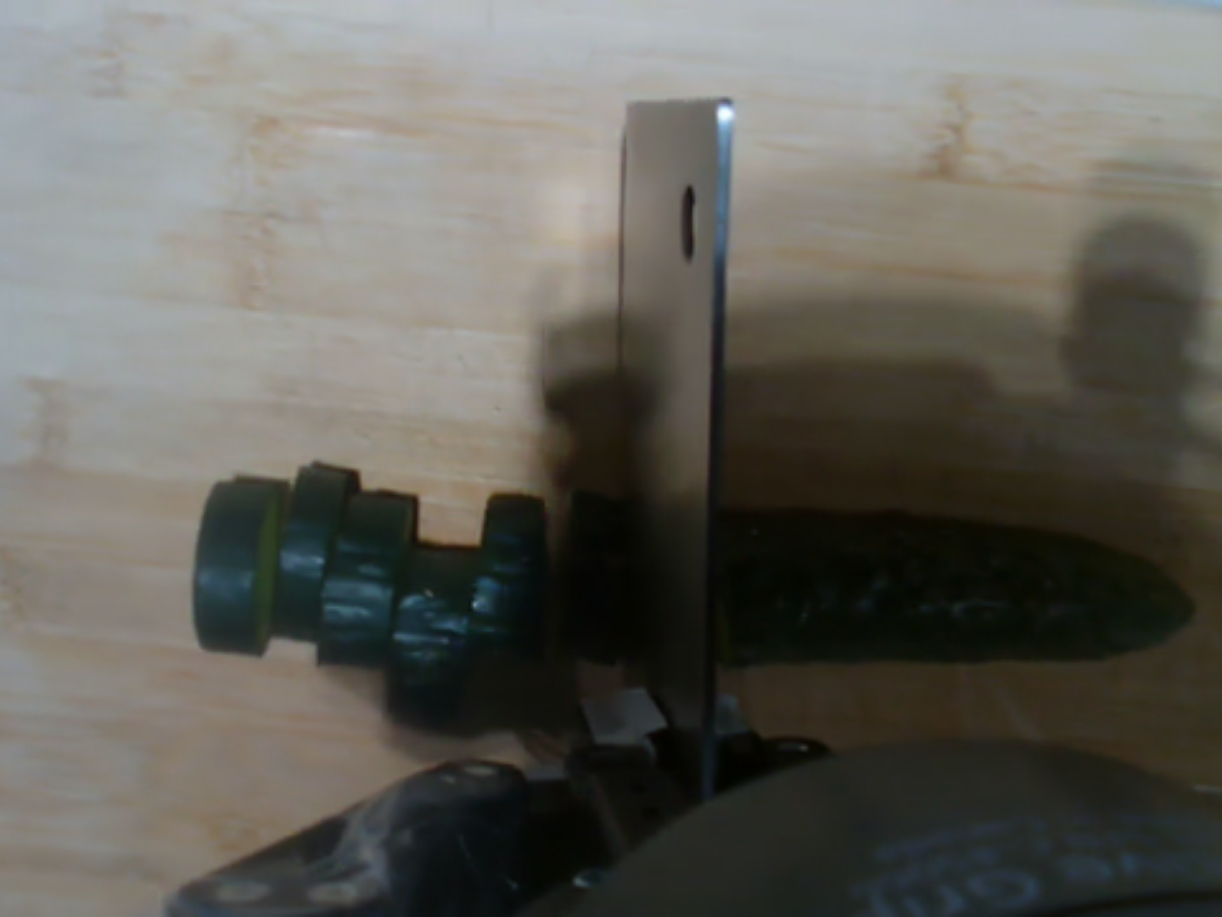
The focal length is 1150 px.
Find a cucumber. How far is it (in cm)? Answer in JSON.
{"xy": [235, 548], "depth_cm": 22.9}
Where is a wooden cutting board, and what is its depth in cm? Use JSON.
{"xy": [294, 182], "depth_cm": 24.2}
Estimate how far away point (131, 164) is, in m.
0.243
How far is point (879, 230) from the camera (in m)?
0.241
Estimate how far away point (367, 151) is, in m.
0.240
